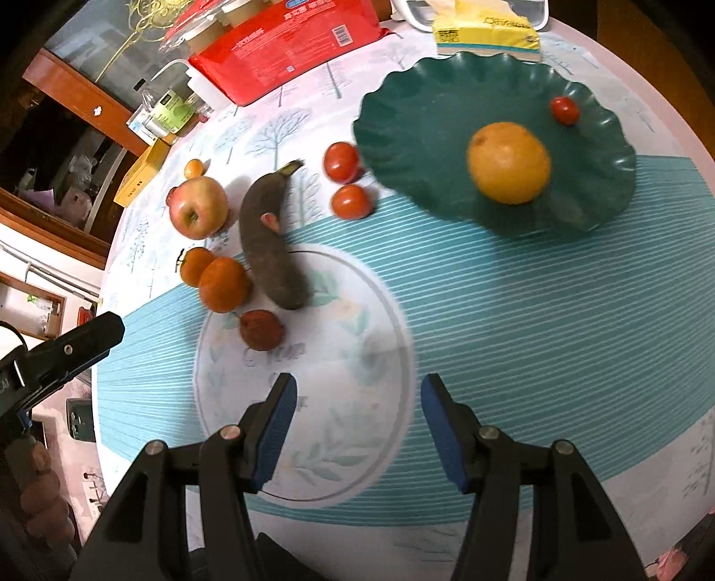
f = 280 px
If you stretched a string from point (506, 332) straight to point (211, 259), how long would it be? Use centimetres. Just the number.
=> 25.3
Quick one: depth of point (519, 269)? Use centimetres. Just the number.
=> 14.9
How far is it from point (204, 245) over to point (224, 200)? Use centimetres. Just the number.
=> 6.3
